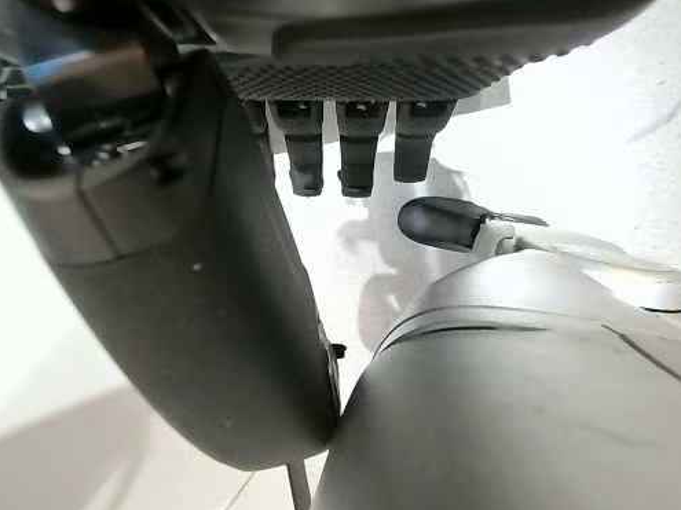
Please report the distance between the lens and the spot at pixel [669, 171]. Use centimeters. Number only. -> 59.7
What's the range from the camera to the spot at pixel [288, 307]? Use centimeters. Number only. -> 6.8
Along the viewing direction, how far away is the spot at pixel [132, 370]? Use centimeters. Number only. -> 6.4
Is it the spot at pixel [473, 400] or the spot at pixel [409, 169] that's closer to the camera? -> spot at pixel [473, 400]
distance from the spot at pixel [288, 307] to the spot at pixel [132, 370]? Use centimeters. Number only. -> 2.6
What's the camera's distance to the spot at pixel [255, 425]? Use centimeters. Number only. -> 7.4
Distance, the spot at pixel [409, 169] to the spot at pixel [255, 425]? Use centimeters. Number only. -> 13.0
